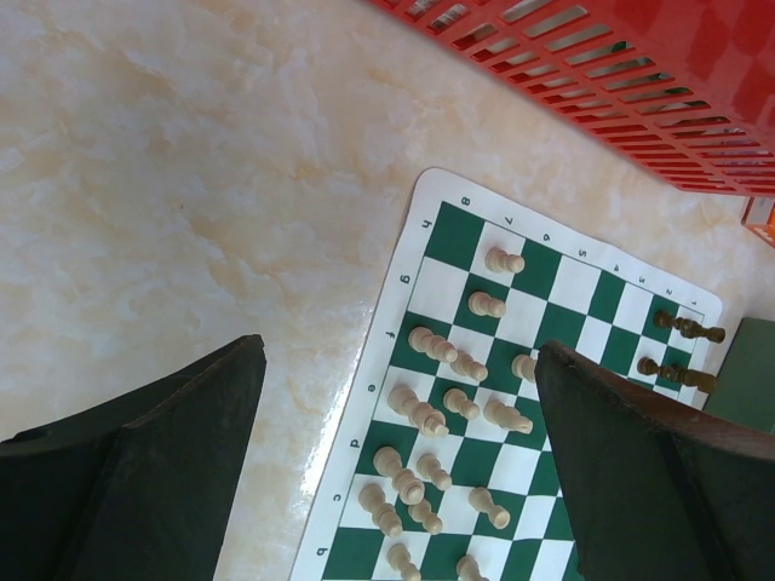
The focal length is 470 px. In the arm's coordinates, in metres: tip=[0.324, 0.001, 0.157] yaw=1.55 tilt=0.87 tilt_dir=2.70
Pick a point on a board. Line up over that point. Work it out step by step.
Board: at (583, 293)
Spot straight below the gripper: (295, 303)
Error right in the image ≈ 0.222 m
Error up in the image ≈ -0.004 m
Image right, in the arm's axes = (cos(yaw), sin(yaw)) = (cos(1.55), sin(1.55)) = (0.021, 1.000)
Image up, in the arm's axes = (-sin(yaw), cos(yaw)) = (-1.000, 0.021)
Move = error right × image right + error up × image up = 0.222 × (0.021, 1.000) + (-0.004) × (-1.000, 0.021) = (0.009, 0.222) m
New position = tip + move = (0.324, 0.001) + (0.009, 0.222) = (0.333, 0.223) m
Length of the move = √(0.009² + 0.222²) = 0.222 m
Lined up to begin with (within 0.02 m)? 0.222 ≥ 0.02, so no
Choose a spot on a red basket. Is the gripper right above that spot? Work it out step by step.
Red basket: at (669, 79)
Spot straight below the gripper: (295, 303)
Error right in the image ≈ 0.162 m
Error up in the image ≈ 0.113 m
Image right, in the arm's axes = (cos(yaw), sin(yaw)) = (cos(1.55), sin(1.55)) = (0.021, 1.000)
Image up, in the arm's axes = (-sin(yaw), cos(yaw)) = (-1.000, 0.021)
Move = error right × image right + error up × image up = 0.162 × (0.021, 1.000) + 0.113 × (-1.000, 0.021) = (-0.110, 0.164) m
New position = tip + move = (0.324, 0.001) + (-0.110, 0.164) = (0.214, 0.165) m
Length of the move = √((-0.110)² + 0.164²) = 0.197 m
Lined up (within 0.02 m)? 0.197 ≥ 0.02, so no
